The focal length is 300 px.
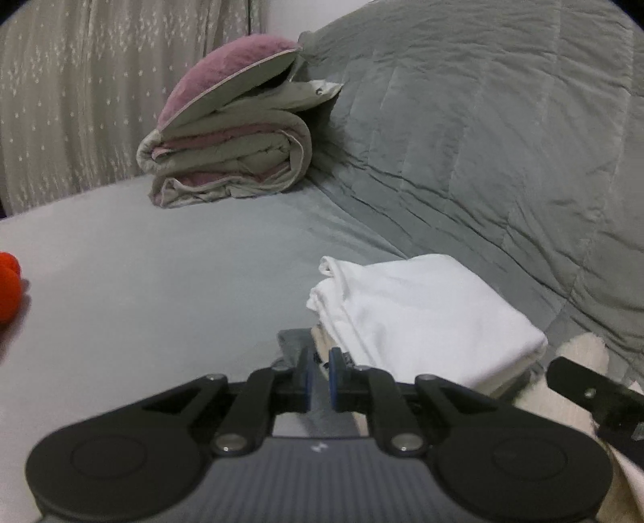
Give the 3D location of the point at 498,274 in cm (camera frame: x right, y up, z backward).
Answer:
(27.8, 1.2, -40.6)

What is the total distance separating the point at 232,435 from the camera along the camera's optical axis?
0.061 metres

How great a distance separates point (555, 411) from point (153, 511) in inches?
12.24

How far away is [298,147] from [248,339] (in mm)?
641

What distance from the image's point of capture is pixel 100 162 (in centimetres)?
172.3

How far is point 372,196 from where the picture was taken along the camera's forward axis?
0.686 metres

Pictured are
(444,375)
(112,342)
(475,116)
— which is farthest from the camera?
(475,116)

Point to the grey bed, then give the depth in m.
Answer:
(161, 262), 0.539 m

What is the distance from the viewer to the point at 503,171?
0.386 m

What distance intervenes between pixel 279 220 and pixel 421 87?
45.5 cm

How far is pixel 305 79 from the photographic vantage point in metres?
1.081

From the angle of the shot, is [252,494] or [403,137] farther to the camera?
[403,137]

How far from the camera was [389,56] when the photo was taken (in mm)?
606

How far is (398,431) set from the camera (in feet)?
0.199

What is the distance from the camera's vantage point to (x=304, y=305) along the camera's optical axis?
44.5 centimetres

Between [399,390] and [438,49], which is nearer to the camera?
[399,390]

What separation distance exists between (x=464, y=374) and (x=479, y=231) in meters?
0.346

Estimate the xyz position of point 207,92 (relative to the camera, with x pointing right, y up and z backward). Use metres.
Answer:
(-0.279, 0.470, -0.596)
